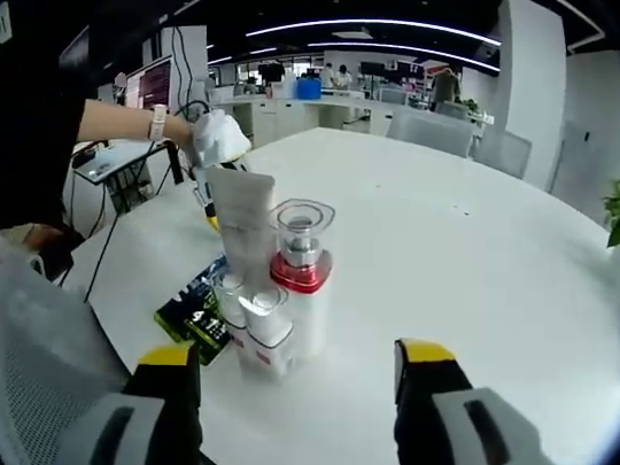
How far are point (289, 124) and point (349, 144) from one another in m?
2.009

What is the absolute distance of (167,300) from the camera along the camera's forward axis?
0.919ft

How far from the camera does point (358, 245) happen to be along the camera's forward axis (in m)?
0.382

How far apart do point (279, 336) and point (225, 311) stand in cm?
4.5

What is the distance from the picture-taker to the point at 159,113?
0.277 meters

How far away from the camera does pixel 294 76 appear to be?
2.529m

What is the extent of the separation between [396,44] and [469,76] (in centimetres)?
169.5

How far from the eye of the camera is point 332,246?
37.9cm

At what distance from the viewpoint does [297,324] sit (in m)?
0.172

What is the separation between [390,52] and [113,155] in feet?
18.733

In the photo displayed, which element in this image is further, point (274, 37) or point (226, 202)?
point (274, 37)

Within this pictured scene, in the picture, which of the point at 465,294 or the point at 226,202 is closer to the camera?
the point at 226,202

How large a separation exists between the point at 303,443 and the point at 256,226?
0.631 ft

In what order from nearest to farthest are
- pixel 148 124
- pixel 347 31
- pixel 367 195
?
pixel 148 124
pixel 367 195
pixel 347 31

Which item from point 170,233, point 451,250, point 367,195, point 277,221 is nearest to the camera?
point 277,221

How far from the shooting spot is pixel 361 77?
4.314m

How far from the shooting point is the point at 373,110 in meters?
2.103

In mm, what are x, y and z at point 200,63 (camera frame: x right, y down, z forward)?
(-1792, -2852, 3025)

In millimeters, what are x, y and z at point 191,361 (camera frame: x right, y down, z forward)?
(-49, 54, 82)

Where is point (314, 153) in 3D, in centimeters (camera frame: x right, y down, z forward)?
(1.5, -26.0, 76.7)

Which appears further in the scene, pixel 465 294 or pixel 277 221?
pixel 465 294

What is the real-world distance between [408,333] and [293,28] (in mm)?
5728

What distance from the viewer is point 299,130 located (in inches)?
102.78
